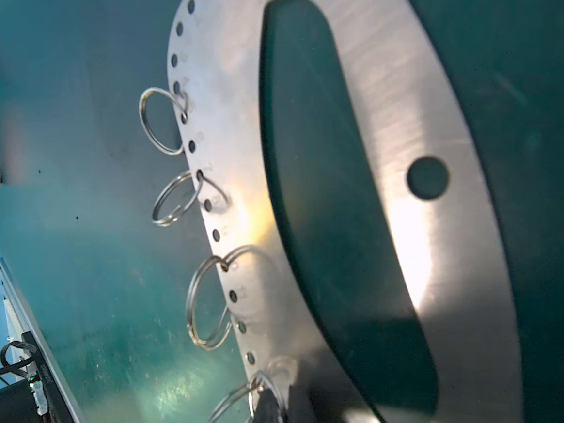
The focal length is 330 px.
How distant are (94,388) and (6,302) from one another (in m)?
0.485

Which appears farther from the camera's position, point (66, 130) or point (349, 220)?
point (66, 130)

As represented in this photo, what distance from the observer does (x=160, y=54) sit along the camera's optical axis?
0.418 feet

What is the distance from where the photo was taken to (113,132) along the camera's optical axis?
16.6 centimetres

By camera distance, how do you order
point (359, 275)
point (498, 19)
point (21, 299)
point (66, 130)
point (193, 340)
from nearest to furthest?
point (498, 19) < point (359, 275) < point (193, 340) < point (66, 130) < point (21, 299)

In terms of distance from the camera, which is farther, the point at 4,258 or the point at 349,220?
the point at 4,258

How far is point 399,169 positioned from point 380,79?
0.019 meters

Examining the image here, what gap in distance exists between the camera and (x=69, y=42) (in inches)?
7.53

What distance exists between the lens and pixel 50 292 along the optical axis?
319 mm

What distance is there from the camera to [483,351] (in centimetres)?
6.4

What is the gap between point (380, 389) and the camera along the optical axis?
0.080 meters

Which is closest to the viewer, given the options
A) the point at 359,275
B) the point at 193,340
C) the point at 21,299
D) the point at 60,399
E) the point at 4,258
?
the point at 359,275

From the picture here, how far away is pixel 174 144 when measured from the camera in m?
0.129

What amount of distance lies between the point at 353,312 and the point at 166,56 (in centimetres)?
10.9

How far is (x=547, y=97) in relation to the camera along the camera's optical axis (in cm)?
5.3

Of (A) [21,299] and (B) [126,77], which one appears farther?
(A) [21,299]

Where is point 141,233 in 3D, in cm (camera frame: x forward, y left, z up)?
(16.0, 6.9, -1.0)

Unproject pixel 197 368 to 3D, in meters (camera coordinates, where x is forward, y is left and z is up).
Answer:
(0.141, 0.037, -0.064)

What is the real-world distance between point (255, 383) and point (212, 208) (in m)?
0.059

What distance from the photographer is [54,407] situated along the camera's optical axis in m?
0.343

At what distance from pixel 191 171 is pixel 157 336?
0.090 m

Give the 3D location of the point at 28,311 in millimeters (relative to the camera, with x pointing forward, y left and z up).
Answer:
(426, 335, -123)

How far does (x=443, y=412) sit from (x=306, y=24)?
9.0cm
